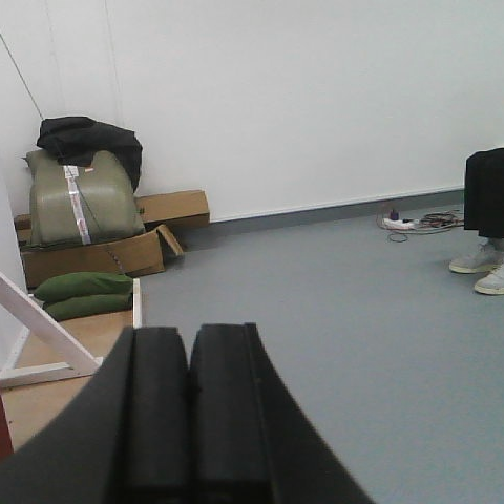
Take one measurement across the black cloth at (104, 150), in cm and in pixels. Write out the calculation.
Actual size ≈ 59.8 cm
Edge pixels: (40, 127), (139, 163)
Apparent size = sqrt((139 - 40)^2 + (163 - 127)^2) = 105 px
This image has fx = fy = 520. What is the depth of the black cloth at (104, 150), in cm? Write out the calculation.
Depth = focal length * actual size / apparent size = 520 * 59.8 / 105 = 296.2 cm
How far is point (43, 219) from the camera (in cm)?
271.3
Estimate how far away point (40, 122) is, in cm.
316.6
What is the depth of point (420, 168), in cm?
347.4
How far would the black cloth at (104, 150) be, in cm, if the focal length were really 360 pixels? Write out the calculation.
Depth = focal length * actual size / apparent size = 360 * 59.8 / 105 = 205.0 cm
